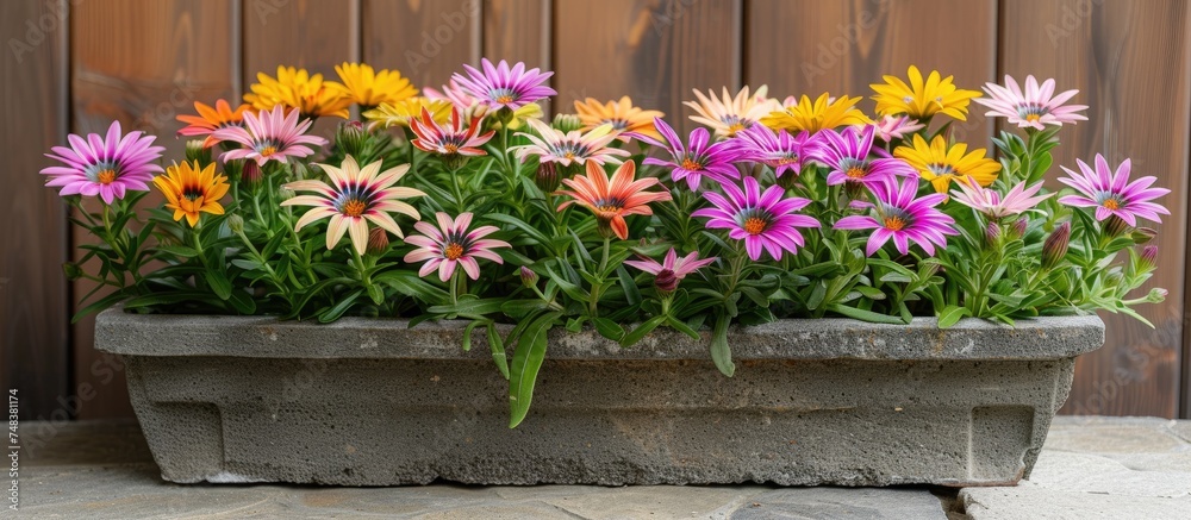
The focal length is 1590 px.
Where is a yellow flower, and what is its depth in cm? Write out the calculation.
Position in the image: (816, 114)
Opposite edges: (761, 118), (862, 112)
Size in the image = √((862 - 761)² + (118 - 112)²) = 101 px
Physical size ≈ 6.6 cm
Depth = focal length · physical size / size in the image = 1590 · 6.6 / 101 = 103.9 cm
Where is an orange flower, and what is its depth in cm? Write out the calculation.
Position in the image: (612, 196)
Opposite edges: (559, 192), (669, 199)
Size in the image = √((669 - 559)² + (199 - 192)²) = 110 px
Physical size ≈ 6.6 cm
Depth = focal length · physical size / size in the image = 1590 · 6.6 / 110 = 95.4 cm
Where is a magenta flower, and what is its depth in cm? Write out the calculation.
Position in the image: (759, 218)
Opposite edges: (703, 195), (817, 226)
Size in the image = √((817 - 703)² + (226 - 195)²) = 118 px
Physical size ≈ 7.0 cm
Depth = focal length · physical size / size in the image = 1590 · 7.0 / 118 = 94.3 cm
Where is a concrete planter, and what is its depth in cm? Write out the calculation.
Position in the image: (596, 402)
Opposite edges: (131, 395), (1060, 402)
Size in the image = √((1060 - 131)² + (402 - 395)²) = 929 px
Physical size ≈ 58.2 cm
Depth = focal length · physical size / size in the image = 1590 · 58.2 / 929 = 99.6 cm
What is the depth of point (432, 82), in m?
1.250
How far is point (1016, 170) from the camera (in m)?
1.059
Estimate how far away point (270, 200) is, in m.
1.019
